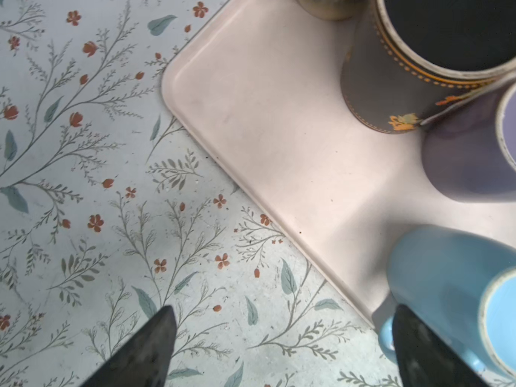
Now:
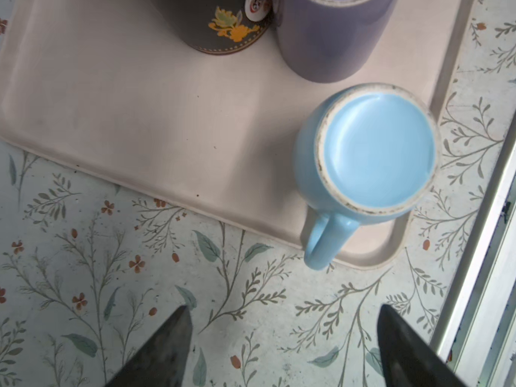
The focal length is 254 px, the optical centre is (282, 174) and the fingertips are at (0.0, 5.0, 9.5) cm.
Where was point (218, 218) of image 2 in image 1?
[310, 260]
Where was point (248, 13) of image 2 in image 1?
[424, 122]
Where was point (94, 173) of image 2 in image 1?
[225, 168]
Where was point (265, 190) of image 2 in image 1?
[359, 259]
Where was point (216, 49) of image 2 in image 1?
[372, 124]
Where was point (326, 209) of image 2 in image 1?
[459, 340]
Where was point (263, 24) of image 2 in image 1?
[420, 126]
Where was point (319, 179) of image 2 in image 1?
[476, 322]
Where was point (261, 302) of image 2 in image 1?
[312, 351]
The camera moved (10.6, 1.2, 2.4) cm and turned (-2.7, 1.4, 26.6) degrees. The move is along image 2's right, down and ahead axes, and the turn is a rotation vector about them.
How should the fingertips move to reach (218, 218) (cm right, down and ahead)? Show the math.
In image 1: (310, 260)
Lens distortion: small
Corrected for the turn = (310, 260) rotated by (2.7, -1.4, -26.6) degrees = (336, 227)
Shift in x = 336 - 218 = 118 px
Pixels from centre = 336 - 282 = 54 px
Depth = (focal length * move right - pixels from centre * move ahead) / shift = (254 * 10.6 - 54 * 2.4) / 118 = (2692.4 - 129.6) / 118 = 2562.8 / 118 = 21.7 cm
Right of the camera ~ -5.5 cm
Down from the camera ~ 3.5 cm
From the fingertips = (right, down, depth) - fingertips = (-5.5, 3.5, 21.7) - (0.0, 5.0, 9.5) = (-5.5, -1.5, 12.2) cm
Between the fingers? no
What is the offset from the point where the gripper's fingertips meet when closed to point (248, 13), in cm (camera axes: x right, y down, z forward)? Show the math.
In image 1: (424, 122)
Lens distortion: small
Corrected for the turn = (424, 122) rotated by (2.7, -1.4, -26.6) degrees = (377, 53)
Shift in x = 377 - 248 = 129 px
Pixels from centre = 377 - 282 = 95 px
Depth = (focal length * move right - pixels from centre * move ahead) / shift = (254 * 10.6 - 95 * 2.4) / 129 = (2692.4 - 228) / 129 = 2464.4 / 129 = 19.1 cm
Right of the camera ~ -2.5 cm
Down from the camera ~ -11.3 cm
From the fingertips = (right, down, depth) - fingertips = (-2.5, -11.3, 19.1) - (0.0, 5.0, 9.5) = (-2.5, -16.3, 9.6) cm
Between the fingers? no
